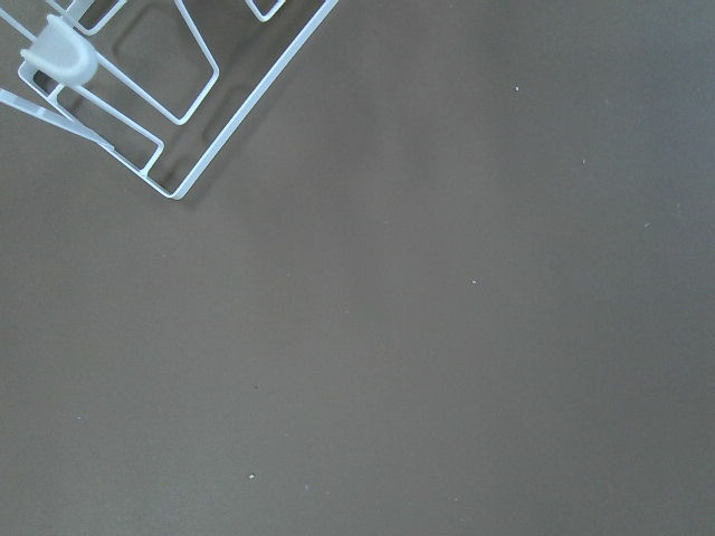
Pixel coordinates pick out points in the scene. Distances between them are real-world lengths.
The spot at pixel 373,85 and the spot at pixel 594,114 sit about 14.8 centimetres from each other.
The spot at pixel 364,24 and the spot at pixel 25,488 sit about 39.0 centimetres from each other.
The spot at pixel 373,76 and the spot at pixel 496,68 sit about 8.1 centimetres from each other.
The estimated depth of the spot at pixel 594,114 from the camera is 34.5 centimetres.
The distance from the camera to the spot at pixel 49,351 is 35.1 centimetres.
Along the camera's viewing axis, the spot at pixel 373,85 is 34.4 centimetres out.
